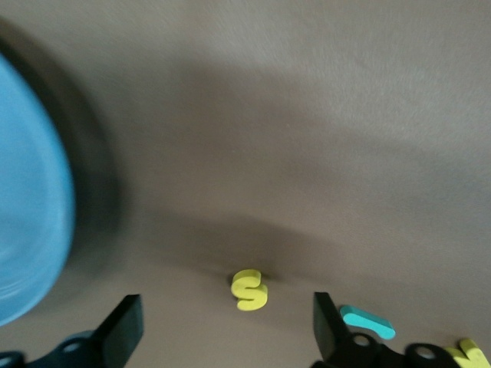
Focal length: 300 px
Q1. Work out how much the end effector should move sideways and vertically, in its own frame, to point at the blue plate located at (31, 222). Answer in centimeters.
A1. To center the blue plate located at (31, 222) on the tool axis, the gripper moves 12.4 centimetres to the left and 3.9 centimetres up.

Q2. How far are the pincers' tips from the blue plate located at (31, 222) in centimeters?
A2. The straight-line distance between the gripper tips and the blue plate located at (31, 222) is 13.1 centimetres.

